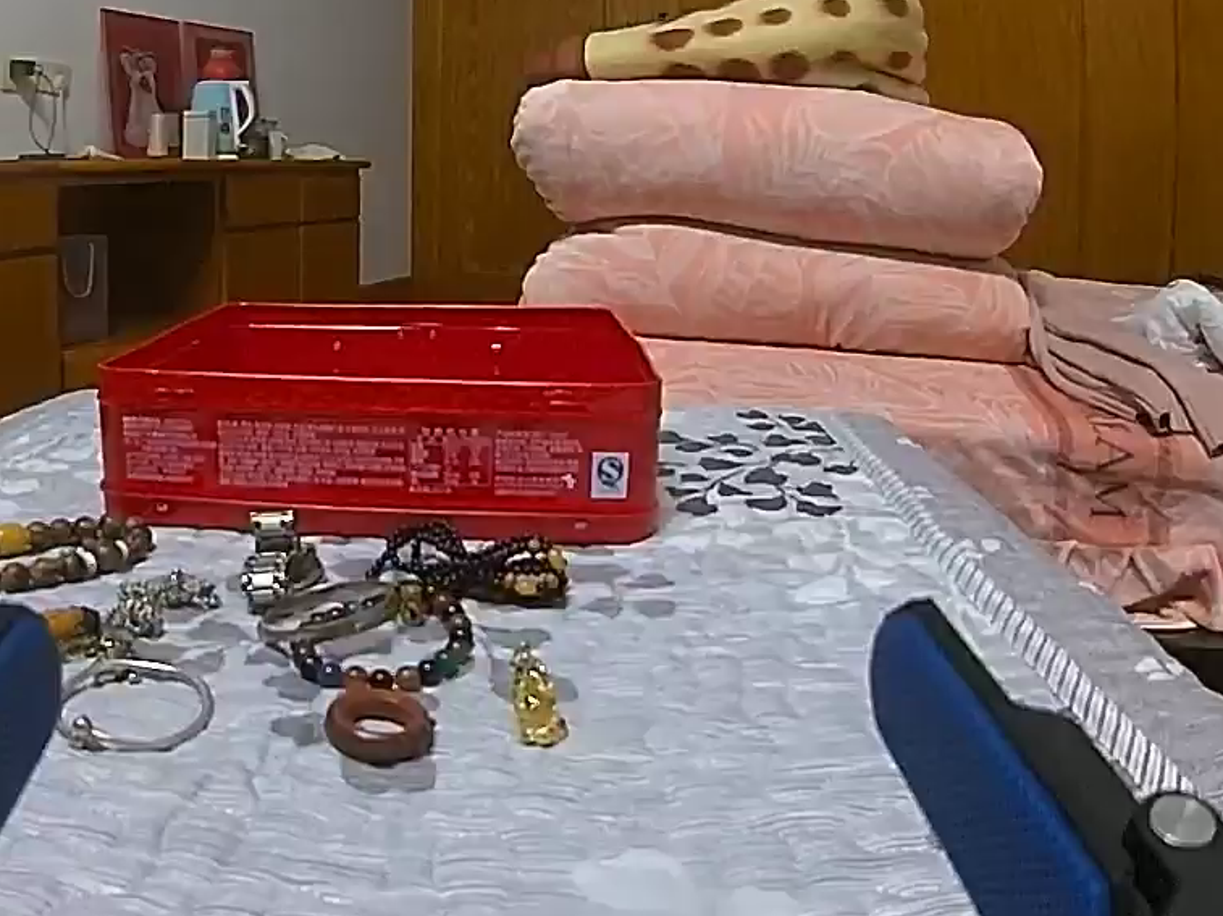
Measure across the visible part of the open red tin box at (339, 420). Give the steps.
True span ≈ 24.2 cm
Opposite edges: (97, 416), (659, 427)
Apparent span = √((659 - 97)² + (427 - 416)²) = 562 px
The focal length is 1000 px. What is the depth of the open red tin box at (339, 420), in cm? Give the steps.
Depth = focal length × true span / apparent span = 1000 × 24.2 / 562 = 43.1 cm
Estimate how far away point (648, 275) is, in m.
1.17
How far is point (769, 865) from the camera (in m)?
0.20
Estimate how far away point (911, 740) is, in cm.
9.7
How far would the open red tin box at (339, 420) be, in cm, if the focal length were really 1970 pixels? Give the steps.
Depth = focal length × true span / apparent span = 1970 × 24.2 / 562 = 84.8 cm
